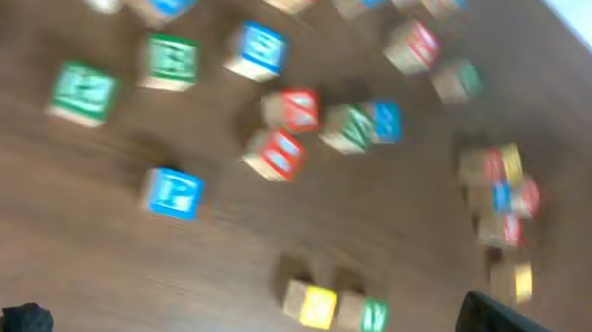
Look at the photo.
To place the yellow block seen at column 317, row 312 at the wooden block seen at column 274, row 153, would a person move it down or up in the picture?
[A] up
[B] down
A
With the gripper fingers opening to 3.3 centimetres, is the wooden block seen at column 274, row 153 too wide to fit between them?
[A] No
[B] Yes
B
